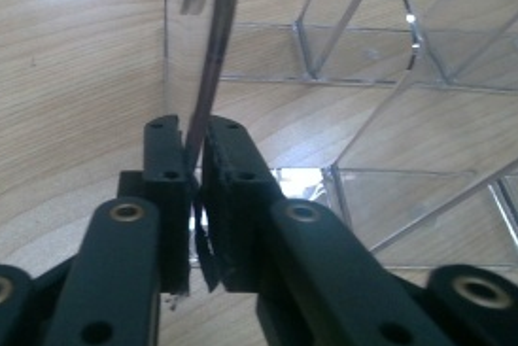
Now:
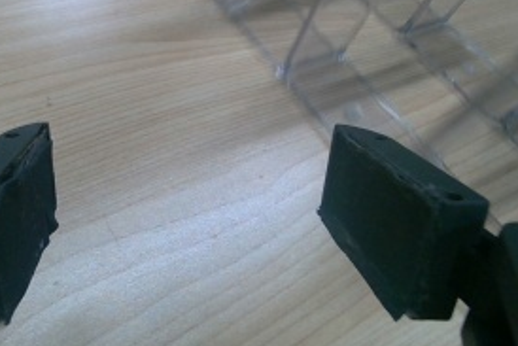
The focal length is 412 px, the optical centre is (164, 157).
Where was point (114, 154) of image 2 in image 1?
[93, 107]
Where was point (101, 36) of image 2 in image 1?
[83, 0]
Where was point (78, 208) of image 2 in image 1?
[58, 157]
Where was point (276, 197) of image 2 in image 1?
hidden
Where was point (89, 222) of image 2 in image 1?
[69, 168]
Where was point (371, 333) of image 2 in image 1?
hidden
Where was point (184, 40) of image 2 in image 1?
[163, 0]
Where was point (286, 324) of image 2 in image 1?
hidden
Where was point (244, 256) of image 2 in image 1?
hidden
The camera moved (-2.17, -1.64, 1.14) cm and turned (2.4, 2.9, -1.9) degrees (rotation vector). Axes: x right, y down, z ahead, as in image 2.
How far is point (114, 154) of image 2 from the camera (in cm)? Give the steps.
In image 1: (93, 107)
Lens distortion: small
Without the rotation = (93, 107) rotated by (-2.4, -2.9, 1.9) degrees = (73, 121)
Shift in x = 73 - 114 = -41 px
Pixels from centre = 73 - 164 = -91 px
Depth = (focal length * move right - pixels from centre * move ahead) / shift = (412 * (-2.17) - (-91) * 1.14) / (-41) = (-894.04 - (-103.74)) / (-41) = -790.3 / (-41) = 19.3 cm
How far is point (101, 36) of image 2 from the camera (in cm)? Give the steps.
In image 1: (83, 0)
Lens distortion: small
Without the rotation = (83, 0) rotated by (-2.4, -2.9, 1.9) degrees = (67, 15)
Shift in x = 67 - 101 = -34 px
Pixels from centre = 67 - 164 = -97 px
Depth = (focal length * move right - pixels from centre * move ahead) / shift = (412 * (-2.17) - (-97) * 1.14) / (-34) = (-894.04 - (-110.58)) / (-34) = -783.46 / (-34) = 23.0 cm
